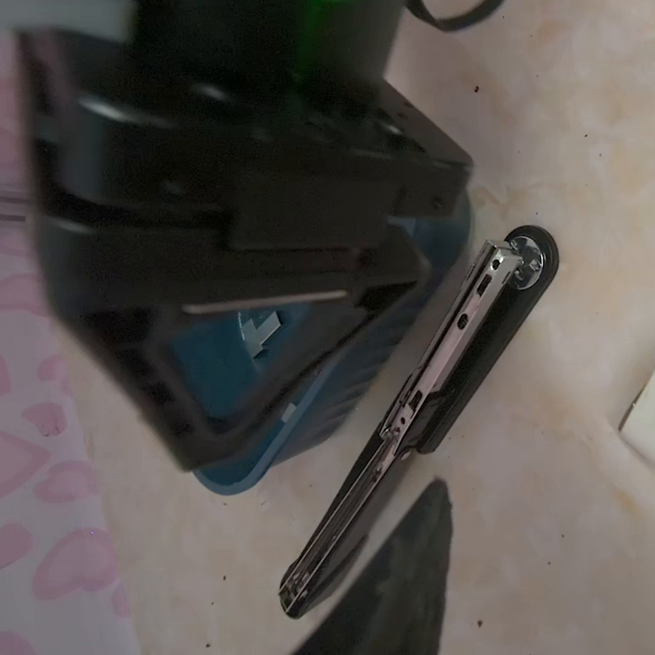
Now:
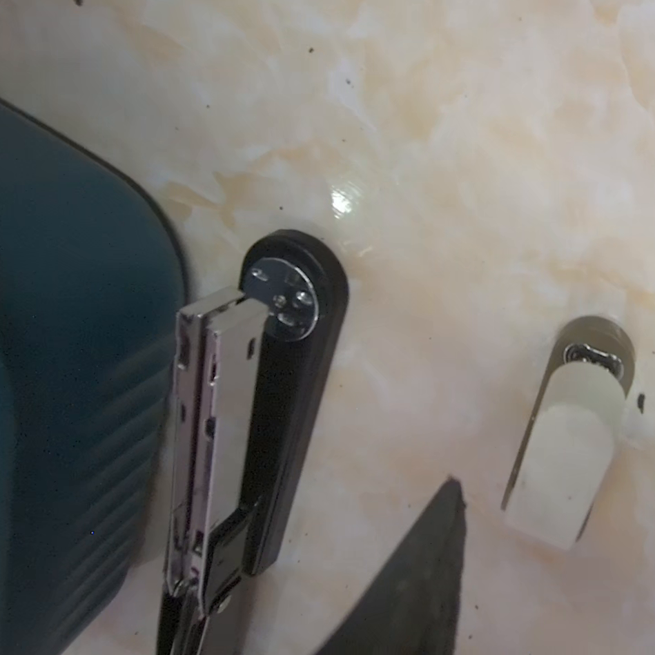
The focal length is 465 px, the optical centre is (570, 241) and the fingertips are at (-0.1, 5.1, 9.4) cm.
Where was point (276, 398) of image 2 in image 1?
[489, 325]
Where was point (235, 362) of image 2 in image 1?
[495, 284]
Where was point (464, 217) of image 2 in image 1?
[642, 242]
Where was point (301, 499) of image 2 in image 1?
[471, 406]
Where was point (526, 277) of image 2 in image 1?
out of view
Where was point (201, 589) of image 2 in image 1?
[400, 437]
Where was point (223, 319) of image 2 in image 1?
[502, 255]
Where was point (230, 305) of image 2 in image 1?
[504, 251]
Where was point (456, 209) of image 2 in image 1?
[638, 236]
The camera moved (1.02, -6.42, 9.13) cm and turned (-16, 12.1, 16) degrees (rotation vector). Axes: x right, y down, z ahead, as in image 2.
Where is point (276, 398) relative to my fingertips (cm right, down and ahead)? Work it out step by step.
Match in image 1: (489, 325)
Lens distortion: small
Corrected for the turn = (489, 325) rotated by (16, -12.1, -16) degrees = (395, 230)
Shift in y = 230 - 398 = -168 px
Pixels from centre = 230 - 241 = -11 px
Depth = (focal length * move down - pixels from centre * move ahead) / shift = (465 * (-6.42) - (-11) * 9.13) / (-168) = (-2985.3 - (-100.43)) / (-168) = -2884.87 / (-168) = 17.2 cm
Right of the camera: about -10.9 cm
Down from the camera: about 5.4 cm
From the fingertips = (right, down, depth) - fingertips = (-10.9, 5.4, 17.2) - (-0.1, 5.1, 9.4) = (-10.8, 0.3, 7.8) cm
Would closing now pinch that exact spot? no
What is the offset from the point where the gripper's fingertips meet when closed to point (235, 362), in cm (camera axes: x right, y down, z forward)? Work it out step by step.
Match in image 1: (495, 284)
Lens distortion: small
Corrected for the turn = (495, 284) rotated by (16, -12.1, -16) degrees = (386, 188)
Shift in y = 188 - 362 = -174 px
Pixels from centre = 188 - 241 = -53 px
Depth = (focal length * move down - pixels from centre * move ahead) / shift = (465 * (-6.42) - (-53) * 9.13) / (-174) = (-2985.3 - (-483.89)) / (-174) = -2501.41 / (-174) = 14.4 cm
Right of the camera: about -10.4 cm
Down from the camera: about 3.5 cm
From the fingertips = (right, down, depth) - fingertips = (-10.4, 3.5, 14.4) - (-0.1, 5.1, 9.4) = (-10.3, -1.6, 5.0) cm
Would closing now pinch that exact spot? no
